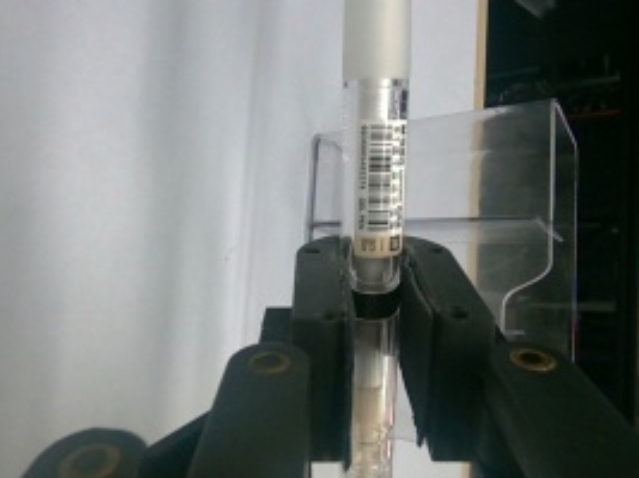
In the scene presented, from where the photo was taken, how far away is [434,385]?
0.074 meters

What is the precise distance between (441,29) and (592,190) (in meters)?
1.367

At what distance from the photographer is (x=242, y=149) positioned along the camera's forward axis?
0.652 ft

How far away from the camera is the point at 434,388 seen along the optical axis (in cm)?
7.4

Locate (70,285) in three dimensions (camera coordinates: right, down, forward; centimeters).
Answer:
(-6.6, 1.2, 13.8)

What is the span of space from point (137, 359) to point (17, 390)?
3.5 centimetres

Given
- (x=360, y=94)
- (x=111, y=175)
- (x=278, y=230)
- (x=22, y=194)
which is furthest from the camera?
(x=278, y=230)

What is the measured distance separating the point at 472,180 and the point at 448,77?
0.236m

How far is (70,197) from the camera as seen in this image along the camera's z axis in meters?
0.139

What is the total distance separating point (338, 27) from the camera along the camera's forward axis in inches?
10.39

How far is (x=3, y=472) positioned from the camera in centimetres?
12.2

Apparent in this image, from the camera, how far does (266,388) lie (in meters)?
0.060

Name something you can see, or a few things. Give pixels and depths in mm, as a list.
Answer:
- pen (376,118): 80 mm

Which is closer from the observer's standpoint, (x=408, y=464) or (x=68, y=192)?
(x=68, y=192)

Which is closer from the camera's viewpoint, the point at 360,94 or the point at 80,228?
the point at 360,94

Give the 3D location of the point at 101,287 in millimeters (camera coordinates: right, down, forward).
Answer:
(-61, 14, 146)

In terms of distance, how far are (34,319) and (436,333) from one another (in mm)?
105

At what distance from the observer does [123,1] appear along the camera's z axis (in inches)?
6.17
